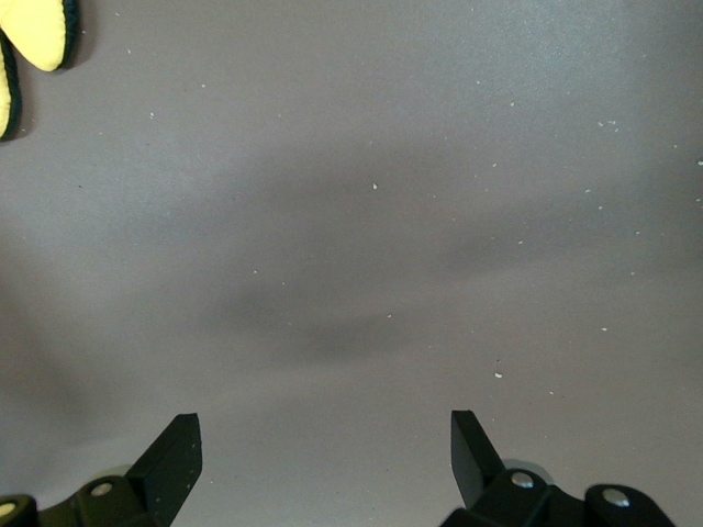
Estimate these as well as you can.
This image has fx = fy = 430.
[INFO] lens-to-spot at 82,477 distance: 38 centimeters
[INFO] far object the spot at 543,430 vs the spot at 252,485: The spot at 252,485
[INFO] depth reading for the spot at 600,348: 27 centimeters
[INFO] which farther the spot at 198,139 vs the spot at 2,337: The spot at 2,337
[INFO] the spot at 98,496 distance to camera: 10 centimeters
